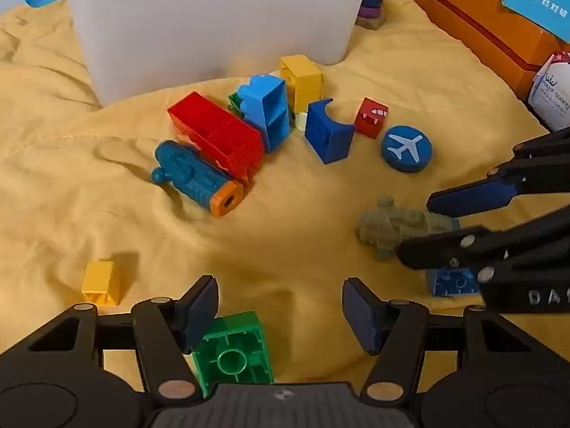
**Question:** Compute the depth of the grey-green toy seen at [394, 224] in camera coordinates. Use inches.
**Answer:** 7.2

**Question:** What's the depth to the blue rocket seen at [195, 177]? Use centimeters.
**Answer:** 19.3

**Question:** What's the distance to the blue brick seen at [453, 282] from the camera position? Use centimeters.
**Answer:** 16.5

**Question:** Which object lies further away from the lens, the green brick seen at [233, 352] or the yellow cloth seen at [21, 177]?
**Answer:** yellow cloth

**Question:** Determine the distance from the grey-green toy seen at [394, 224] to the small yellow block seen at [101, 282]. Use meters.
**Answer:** 0.153

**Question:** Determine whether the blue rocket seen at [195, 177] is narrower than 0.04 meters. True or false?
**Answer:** True.

